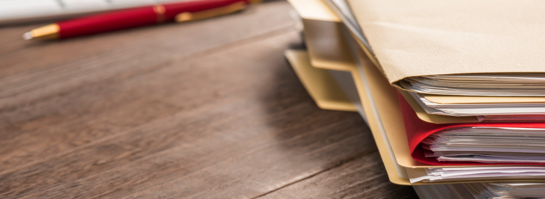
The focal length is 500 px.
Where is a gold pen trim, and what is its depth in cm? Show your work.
Pixel: (43, 33)
Opposite edges: (23, 36), (60, 29)
Size in pixels = √((60 − 23)² + (36 − 29)²) = 38 px
Real size ≈ 2.0 cm
Distance from the camera = focal length × real size ÷ size in pixels = 500 × 2.0 ÷ 38 = 26.3 cm
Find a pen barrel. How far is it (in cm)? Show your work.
Pixel: (108, 22)
Opposite edges: (59, 30), (156, 13)
Size in pixels = √((156 − 59)² + (30 − 13)²) = 98 px
Real size ≈ 5.6 cm
Distance from the camera = focal length × real size ÷ size in pixels = 500 × 5.6 ÷ 98 = 28.6 cm
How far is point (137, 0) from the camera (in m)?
0.296
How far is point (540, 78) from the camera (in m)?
0.156
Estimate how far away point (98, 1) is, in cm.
28.9
